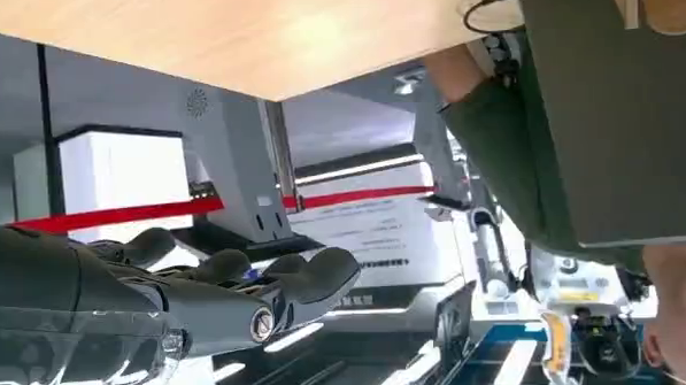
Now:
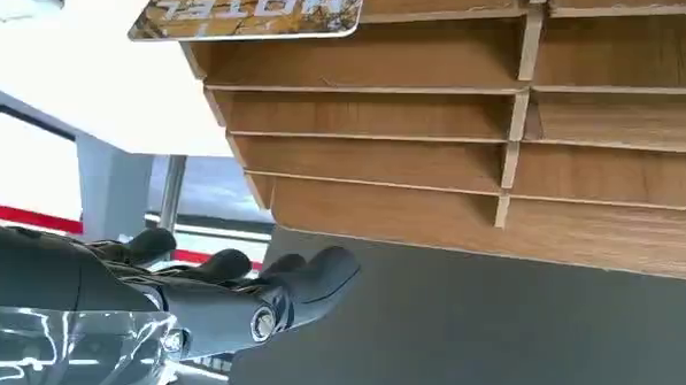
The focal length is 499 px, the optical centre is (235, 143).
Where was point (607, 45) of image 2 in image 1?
out of view
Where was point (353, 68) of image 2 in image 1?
out of view
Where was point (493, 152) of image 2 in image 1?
out of view
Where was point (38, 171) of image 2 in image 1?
[141, 174]
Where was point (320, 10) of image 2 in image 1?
out of view
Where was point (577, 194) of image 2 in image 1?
out of view
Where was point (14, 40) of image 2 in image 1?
[195, 5]
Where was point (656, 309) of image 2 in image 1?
out of view
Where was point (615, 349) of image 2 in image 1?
out of view
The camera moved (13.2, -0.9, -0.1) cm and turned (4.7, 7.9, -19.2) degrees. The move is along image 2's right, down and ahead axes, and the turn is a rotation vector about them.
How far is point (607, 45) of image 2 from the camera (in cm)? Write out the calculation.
Same point in image 1: out of view, so can't triangulate
Depth by eye: about 13.6 cm
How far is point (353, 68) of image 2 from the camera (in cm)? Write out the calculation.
Same point in image 1: out of view, so can't triangulate
Depth by eye: about 16.1 cm
